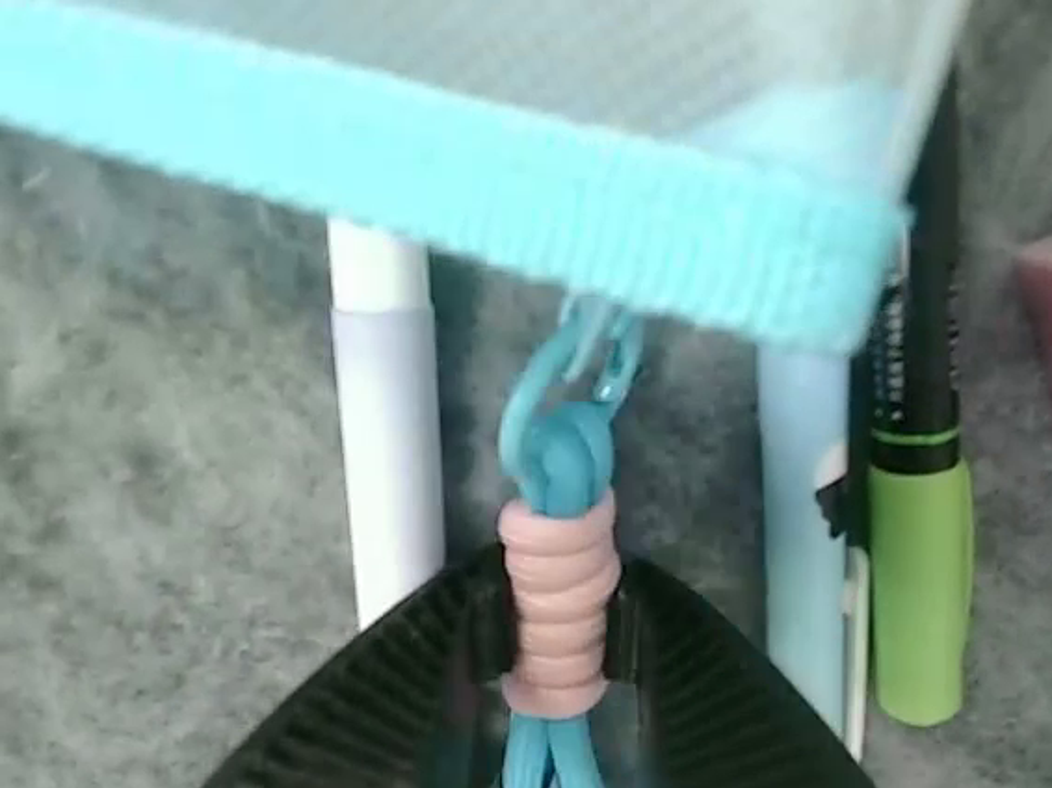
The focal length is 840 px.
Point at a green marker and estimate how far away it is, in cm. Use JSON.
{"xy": [919, 577], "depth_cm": 10.9}
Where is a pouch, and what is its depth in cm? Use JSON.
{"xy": [460, 140], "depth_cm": 5.9}
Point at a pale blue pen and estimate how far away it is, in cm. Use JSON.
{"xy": [807, 539], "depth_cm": 10.9}
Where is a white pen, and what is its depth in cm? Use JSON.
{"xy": [381, 426], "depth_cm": 10.4}
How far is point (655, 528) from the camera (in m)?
0.12
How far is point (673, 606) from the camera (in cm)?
10.8
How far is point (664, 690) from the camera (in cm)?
9.6
